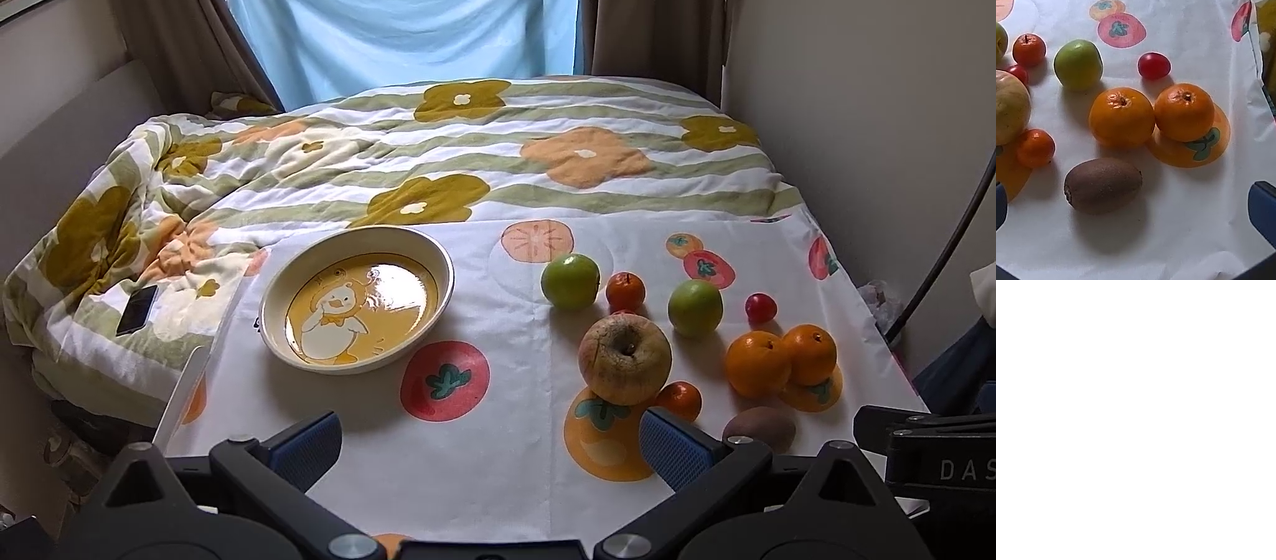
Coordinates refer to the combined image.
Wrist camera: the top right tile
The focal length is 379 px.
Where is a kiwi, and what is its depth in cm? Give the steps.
Position in the image: (1102, 186)
Edges: (1065, 196), (1141, 174)
Size in the image = sqrt((1141 - 1065)**2 + (196 - 174)**2) = 79 px
Actual size ~ 6.6 cm
Distance = focal length * actual size / size in the image = 379 * 6.6 / 79 = 31.7 cm
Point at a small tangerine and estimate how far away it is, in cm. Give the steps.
Position in the image: (1035, 147)
Edges: (1016, 141), (1053, 156)
Size in the image = sqrt((1053 - 1016)**2 + (156 - 141)**2) = 40 px
Actual size ~ 3.6 cm
Distance = focal length * actual size / size in the image = 379 * 3.6 / 40 = 34.1 cm
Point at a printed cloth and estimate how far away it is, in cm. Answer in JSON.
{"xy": [1170, 213], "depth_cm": 32.0}
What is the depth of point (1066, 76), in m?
0.38
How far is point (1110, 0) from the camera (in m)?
0.49
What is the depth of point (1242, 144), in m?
0.33
